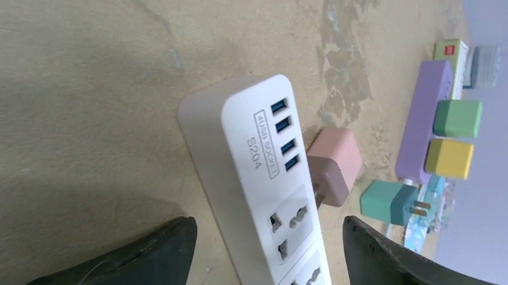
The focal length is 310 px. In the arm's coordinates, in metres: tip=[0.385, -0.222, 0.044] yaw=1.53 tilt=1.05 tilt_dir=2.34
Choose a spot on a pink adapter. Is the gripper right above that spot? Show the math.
Pink adapter: pixel (334, 157)
Spot straight below the gripper: (263, 222)
Offset right in the picture ≈ 0.076 m
Offset up in the picture ≈ 0.025 m
Picture right, in the arm's axes = (cos(yaw), sin(yaw)) = (cos(1.53), sin(1.53)) = (0.041, 0.999)
Picture up, in the arm's axes = (-sin(yaw), cos(yaw)) = (-0.999, 0.041)
Move = offset right × picture right + offset up × picture up = 0.076 × (0.041, 0.999) + 0.025 × (-0.999, 0.041) = (-0.022, 0.077) m
New position = tip + move = (0.385, -0.222) + (-0.022, 0.077) = (0.363, -0.145) m
Distance to move = √((-0.022)² + 0.077²) = 0.080 m
Lined up (within 0.02 m)? 0.080 ≥ 0.02, so no
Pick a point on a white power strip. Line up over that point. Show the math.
White power strip: pixel (237, 115)
Spot straight below the gripper: (263, 222)
Offset right in the picture ≈ -0.018 m
Offset up in the picture ≈ 0.050 m
Picture right, in the arm's axes = (cos(yaw), sin(yaw)) = (cos(1.53), sin(1.53)) = (0.041, 0.999)
Picture up, in the arm's axes = (-sin(yaw), cos(yaw)) = (-0.999, 0.041)
Move = offset right × picture right + offset up × picture up = -0.018 × (0.041, 0.999) + 0.050 × (-0.999, 0.041) = (-0.051, -0.016) m
New position = tip + move = (0.385, -0.222) + (-0.051, -0.016) = (0.334, -0.238) m
Distance to move = √((-0.051)² + (-0.016)²) = 0.053 m
Already lined up (within 0.02 m)? 0.053 ≥ 0.02, so no
